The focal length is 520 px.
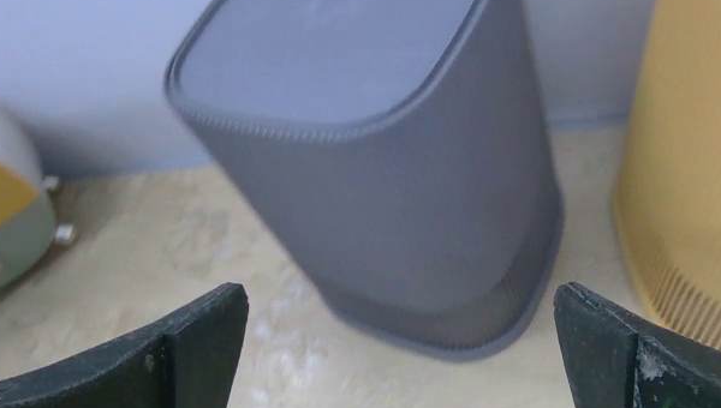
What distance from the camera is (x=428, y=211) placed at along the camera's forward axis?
1.037 feet

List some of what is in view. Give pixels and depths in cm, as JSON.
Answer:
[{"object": "dark grey bin", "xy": [367, 136], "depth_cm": 26.6}]

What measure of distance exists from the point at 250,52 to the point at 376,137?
11.5 cm

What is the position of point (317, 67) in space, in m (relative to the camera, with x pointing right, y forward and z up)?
(-0.023, 0.301, 0.076)

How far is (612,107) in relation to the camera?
0.563 meters

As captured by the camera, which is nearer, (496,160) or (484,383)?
(496,160)

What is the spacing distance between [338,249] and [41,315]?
0.541 metres

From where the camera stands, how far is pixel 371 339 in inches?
20.49

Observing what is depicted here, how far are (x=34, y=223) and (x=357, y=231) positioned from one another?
1.821ft

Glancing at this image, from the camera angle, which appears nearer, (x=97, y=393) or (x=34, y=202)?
(x=97, y=393)

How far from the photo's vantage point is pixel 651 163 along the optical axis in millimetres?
355

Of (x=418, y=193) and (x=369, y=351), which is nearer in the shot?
(x=418, y=193)

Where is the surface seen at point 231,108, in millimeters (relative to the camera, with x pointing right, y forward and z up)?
(-72, 305, 54)

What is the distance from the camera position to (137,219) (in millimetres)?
747

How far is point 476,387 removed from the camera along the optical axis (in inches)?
18.02

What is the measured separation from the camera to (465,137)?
0.959 ft

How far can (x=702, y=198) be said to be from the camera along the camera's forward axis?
0.294 metres

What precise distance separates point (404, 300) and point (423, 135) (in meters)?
0.170
